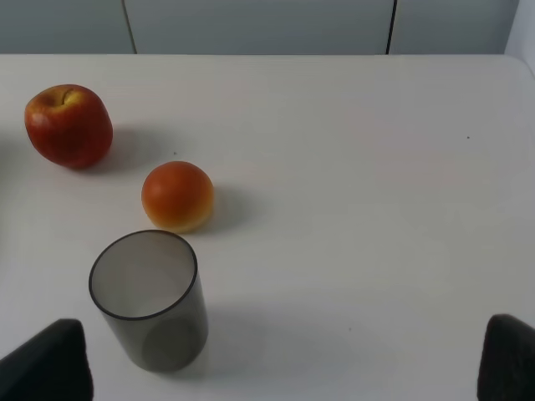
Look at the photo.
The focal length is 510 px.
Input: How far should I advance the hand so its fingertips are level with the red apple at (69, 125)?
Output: 36.8 cm
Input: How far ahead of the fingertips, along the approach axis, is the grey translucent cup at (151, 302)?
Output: 23.9 cm
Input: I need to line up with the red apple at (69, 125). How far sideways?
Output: Left by 17.4 cm
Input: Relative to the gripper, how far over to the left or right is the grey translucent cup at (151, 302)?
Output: Left by 8.7 cm
